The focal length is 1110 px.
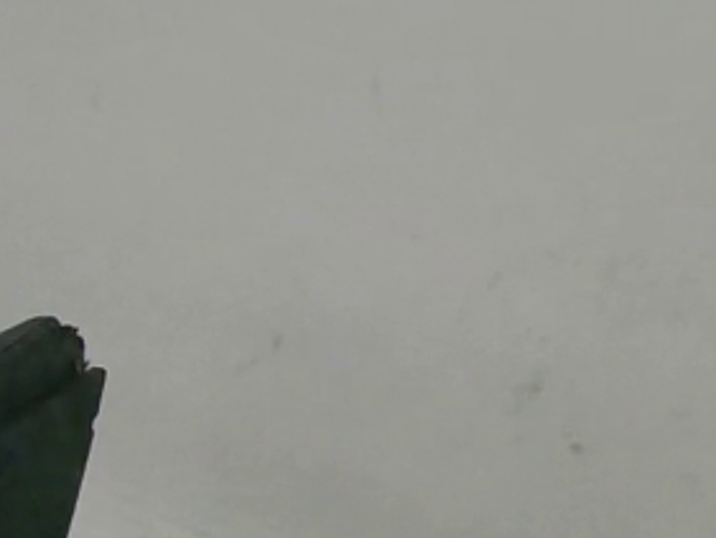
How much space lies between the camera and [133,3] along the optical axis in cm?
44.1

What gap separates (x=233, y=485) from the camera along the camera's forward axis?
1.217ft

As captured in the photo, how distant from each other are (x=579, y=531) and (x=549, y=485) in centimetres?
1.9

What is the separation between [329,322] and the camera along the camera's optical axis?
15.86 inches

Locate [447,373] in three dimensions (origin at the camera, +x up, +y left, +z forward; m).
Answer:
(-0.038, -0.033, 0.405)

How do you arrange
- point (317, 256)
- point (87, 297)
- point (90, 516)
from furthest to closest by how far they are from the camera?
point (317, 256), point (87, 297), point (90, 516)

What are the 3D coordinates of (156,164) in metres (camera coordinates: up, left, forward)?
(0.039, 0.073, 0.414)

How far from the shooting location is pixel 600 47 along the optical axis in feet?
1.595

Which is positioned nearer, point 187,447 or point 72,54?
point 187,447

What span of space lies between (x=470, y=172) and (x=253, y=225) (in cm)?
9.2

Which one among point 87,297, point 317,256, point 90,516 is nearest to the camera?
point 90,516

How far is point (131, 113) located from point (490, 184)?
0.467 ft

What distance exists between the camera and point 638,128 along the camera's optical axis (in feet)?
1.548

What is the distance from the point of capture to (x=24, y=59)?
42.0 centimetres

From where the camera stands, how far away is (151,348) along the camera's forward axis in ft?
1.261

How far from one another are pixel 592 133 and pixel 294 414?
0.594ft

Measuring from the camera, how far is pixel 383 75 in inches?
17.85

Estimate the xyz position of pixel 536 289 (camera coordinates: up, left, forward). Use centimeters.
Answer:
(-0.8, -7.0, 42.7)

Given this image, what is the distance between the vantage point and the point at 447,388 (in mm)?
402

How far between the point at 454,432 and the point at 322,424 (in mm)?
48

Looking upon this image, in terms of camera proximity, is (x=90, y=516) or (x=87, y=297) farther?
(x=87, y=297)

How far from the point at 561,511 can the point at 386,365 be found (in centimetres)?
8.1
